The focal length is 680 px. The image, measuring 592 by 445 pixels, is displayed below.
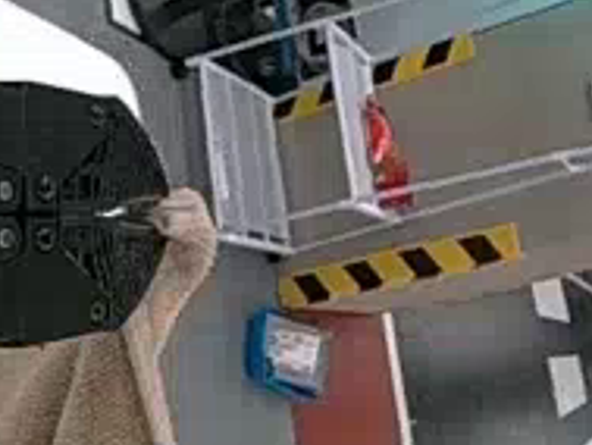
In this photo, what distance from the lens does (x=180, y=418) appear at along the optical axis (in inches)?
68.10

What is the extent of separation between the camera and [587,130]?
1.81 metres

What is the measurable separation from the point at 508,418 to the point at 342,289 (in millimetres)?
2812

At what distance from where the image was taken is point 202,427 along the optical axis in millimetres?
1790

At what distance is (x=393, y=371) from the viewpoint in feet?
9.62

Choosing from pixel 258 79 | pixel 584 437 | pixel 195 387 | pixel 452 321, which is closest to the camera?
pixel 195 387

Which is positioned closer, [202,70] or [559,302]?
[202,70]

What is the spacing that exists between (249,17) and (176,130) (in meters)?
0.76

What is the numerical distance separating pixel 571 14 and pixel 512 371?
11.202 feet

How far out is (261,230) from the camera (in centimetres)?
209.2

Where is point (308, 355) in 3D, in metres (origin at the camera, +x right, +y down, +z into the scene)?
(0.045, 0.398, 2.052)

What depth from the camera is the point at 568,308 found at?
7.64 m

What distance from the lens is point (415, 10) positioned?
2.18 meters

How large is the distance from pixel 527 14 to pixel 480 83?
254mm

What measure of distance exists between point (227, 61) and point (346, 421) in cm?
133.5

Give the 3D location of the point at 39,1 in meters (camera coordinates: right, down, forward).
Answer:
(-0.596, -0.522, 1.687)

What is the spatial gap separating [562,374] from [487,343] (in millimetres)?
2563

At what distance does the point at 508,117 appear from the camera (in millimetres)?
1939

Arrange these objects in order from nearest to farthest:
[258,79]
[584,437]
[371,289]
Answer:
1. [371,289]
2. [258,79]
3. [584,437]

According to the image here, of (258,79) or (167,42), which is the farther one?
(258,79)

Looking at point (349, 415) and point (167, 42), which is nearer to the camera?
point (167, 42)

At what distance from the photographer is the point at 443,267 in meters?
2.00

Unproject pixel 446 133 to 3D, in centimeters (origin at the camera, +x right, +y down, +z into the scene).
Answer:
(46.3, -27.3, 203.4)
